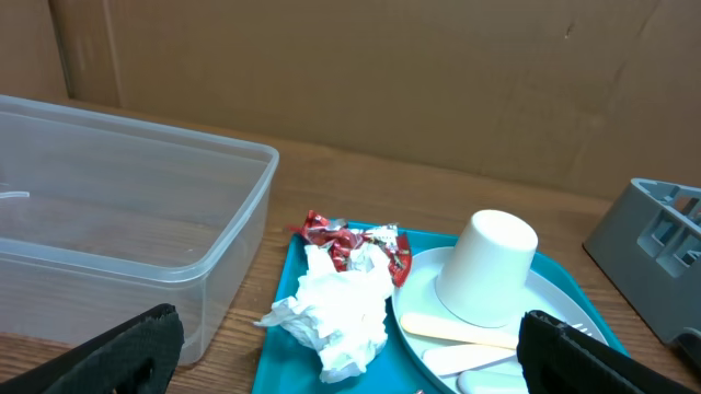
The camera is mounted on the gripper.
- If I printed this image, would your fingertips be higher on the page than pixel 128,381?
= yes
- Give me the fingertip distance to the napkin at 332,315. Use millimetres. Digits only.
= 156
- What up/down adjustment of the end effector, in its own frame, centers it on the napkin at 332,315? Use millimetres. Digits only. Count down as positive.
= 107
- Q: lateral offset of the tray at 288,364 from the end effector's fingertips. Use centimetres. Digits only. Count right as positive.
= -4.5
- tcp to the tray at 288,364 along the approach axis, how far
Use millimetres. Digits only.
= 106
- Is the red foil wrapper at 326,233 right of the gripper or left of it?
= left
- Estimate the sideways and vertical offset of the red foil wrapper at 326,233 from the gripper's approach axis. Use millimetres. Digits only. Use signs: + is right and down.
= -23, 110
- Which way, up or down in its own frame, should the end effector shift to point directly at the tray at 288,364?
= down
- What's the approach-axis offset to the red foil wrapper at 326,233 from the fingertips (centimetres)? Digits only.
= 22.3
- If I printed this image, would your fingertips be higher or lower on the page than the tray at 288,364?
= higher
